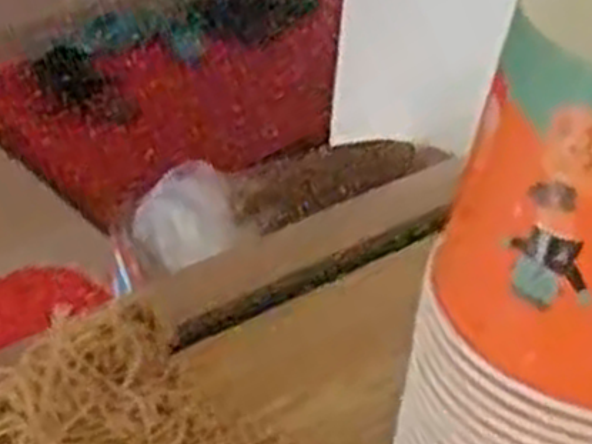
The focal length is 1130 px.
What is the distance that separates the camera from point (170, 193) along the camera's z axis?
1216mm

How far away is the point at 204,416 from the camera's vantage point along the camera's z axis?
636 mm

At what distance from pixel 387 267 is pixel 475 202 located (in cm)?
32.5

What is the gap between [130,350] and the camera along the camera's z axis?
66.6cm

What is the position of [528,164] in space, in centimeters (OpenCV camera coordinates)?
(8.7, -2.1, 43.5)

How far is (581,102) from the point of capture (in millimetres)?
414

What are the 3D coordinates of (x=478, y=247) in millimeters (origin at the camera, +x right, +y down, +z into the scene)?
(73, 11, 464)

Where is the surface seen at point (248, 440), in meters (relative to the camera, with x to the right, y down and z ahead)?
(-0.026, 0.123, 0.627)

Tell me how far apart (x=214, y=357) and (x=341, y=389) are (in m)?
0.081

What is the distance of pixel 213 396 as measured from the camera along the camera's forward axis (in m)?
0.655

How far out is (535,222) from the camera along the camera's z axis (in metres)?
0.439

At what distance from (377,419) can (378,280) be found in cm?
13.9

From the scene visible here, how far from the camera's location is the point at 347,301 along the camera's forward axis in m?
0.765

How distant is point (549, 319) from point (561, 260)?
0.027 metres

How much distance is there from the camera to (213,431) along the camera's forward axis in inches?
24.71

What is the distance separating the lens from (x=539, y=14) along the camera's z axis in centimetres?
44.8

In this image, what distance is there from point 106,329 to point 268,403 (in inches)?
4.28
